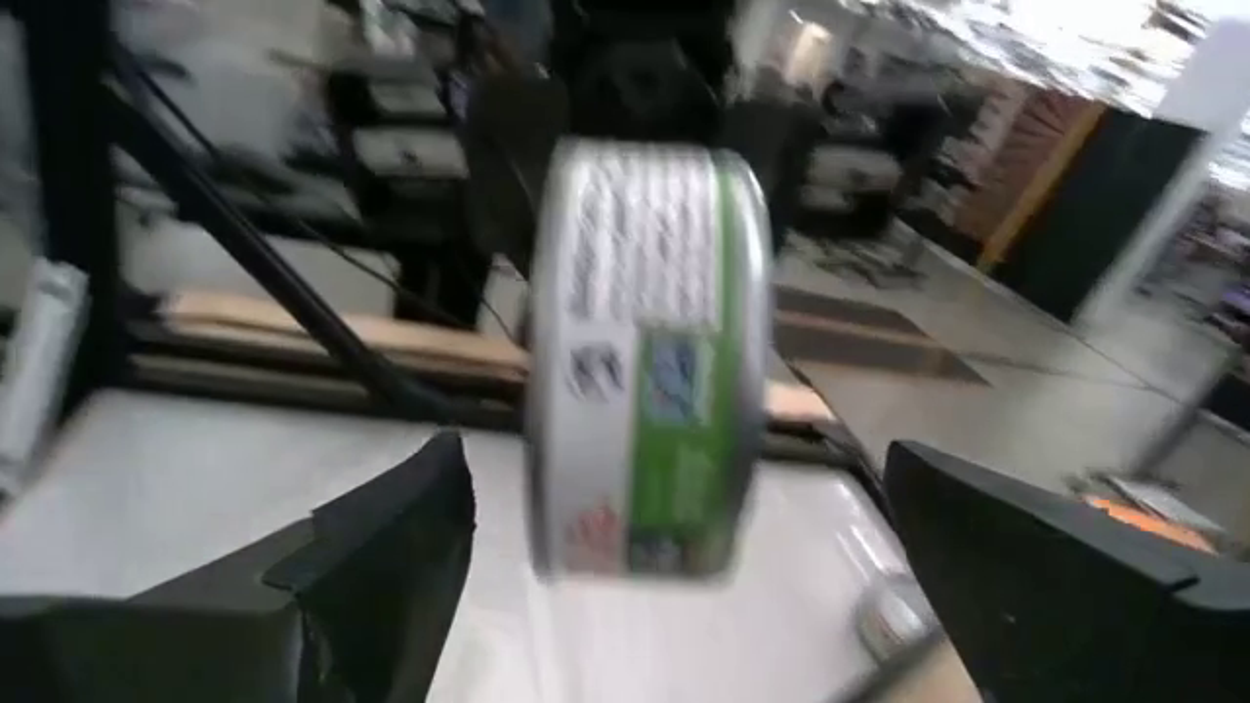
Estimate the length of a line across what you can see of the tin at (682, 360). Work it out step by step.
Actual size: about 3.7 cm
Opposite edges: (530, 357), (766, 363)
Apparent size = sqrt((766 - 530)^2 + (363 - 357)^2) = 236 px
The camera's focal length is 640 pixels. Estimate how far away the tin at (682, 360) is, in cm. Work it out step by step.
Depth = focal length * actual size / apparent size = 640 * 3.7 / 236 = 10.0 cm
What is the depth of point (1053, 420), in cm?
312.6
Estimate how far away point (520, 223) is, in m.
0.195
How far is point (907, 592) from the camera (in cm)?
53.1
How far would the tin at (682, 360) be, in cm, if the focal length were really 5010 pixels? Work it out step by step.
Depth = focal length * actual size / apparent size = 5010 * 3.7 / 236 = 78.5 cm
